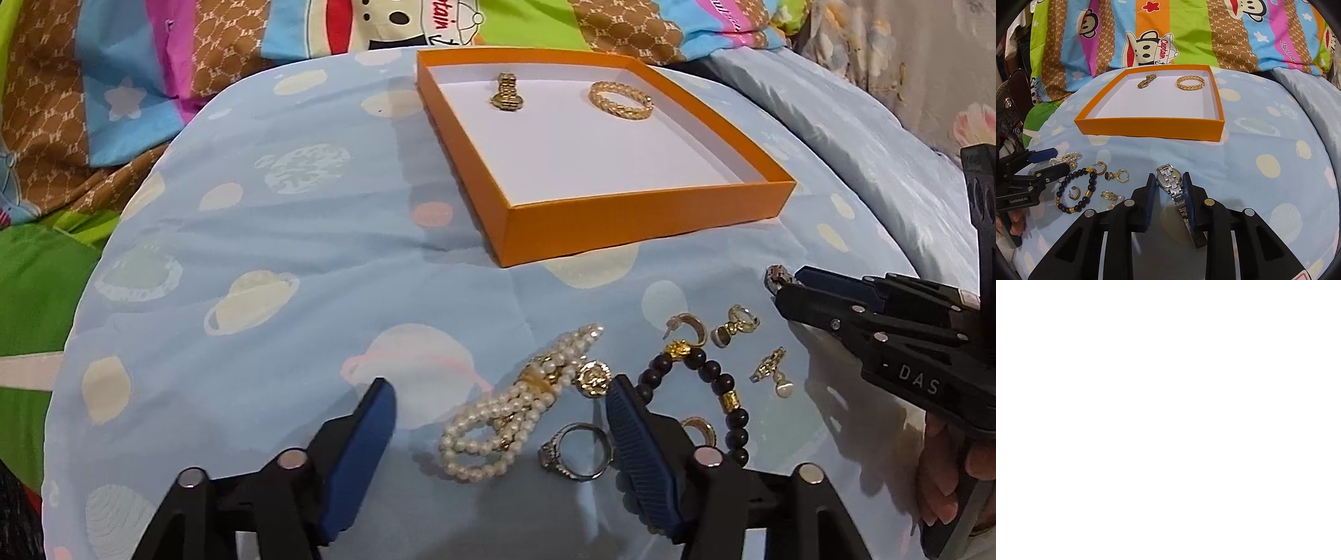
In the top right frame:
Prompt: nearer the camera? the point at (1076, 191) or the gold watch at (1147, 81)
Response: The point at (1076, 191) sits closer.

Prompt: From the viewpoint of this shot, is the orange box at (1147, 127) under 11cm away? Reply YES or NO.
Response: NO

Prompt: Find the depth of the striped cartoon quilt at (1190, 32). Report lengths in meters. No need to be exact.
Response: Depth: 0.34m.

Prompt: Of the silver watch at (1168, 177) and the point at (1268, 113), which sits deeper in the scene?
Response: The point at (1268, 113) is farther.

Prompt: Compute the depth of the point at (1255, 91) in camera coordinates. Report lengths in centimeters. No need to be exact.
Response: Estimated at 23cm.

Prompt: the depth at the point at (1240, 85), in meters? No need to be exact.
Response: The depth is 0.24m.

